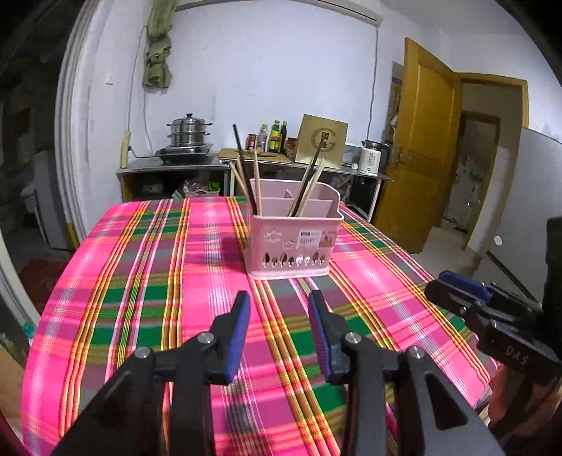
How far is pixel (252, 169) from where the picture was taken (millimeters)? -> 1499 millimeters
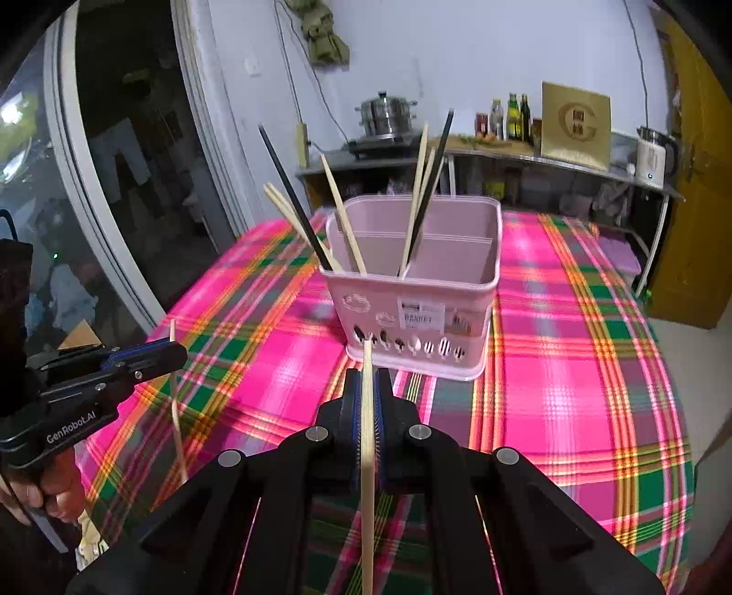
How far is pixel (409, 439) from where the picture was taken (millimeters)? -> 76 millimeters
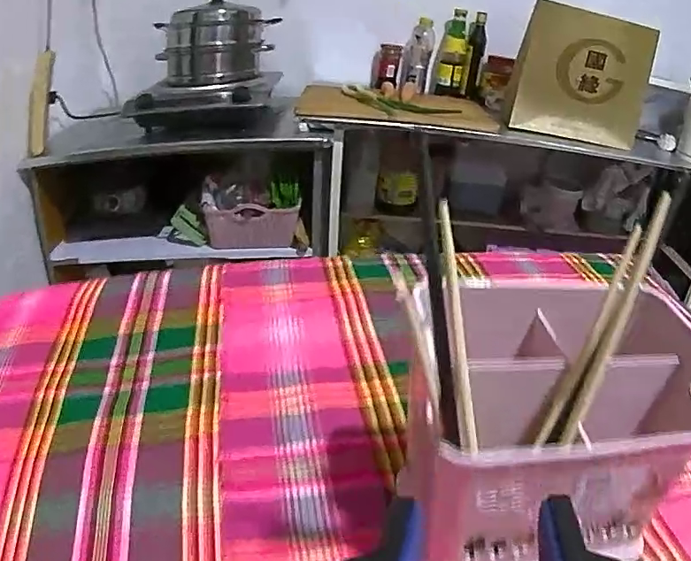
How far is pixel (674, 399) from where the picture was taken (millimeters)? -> 249 millimeters
